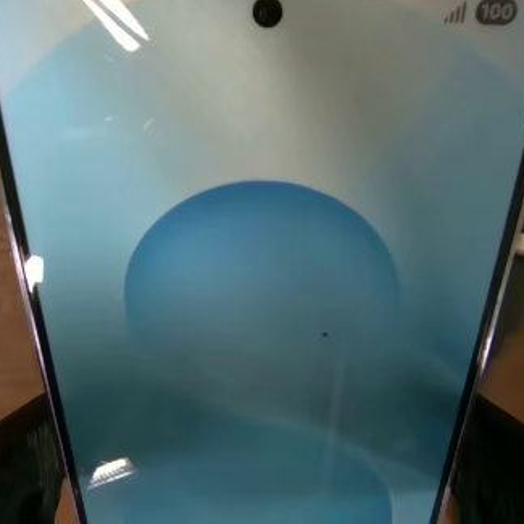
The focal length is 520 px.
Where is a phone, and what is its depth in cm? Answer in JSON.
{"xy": [268, 118], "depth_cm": 6.4}
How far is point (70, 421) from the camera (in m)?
0.085
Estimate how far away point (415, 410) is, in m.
0.084
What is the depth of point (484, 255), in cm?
7.3
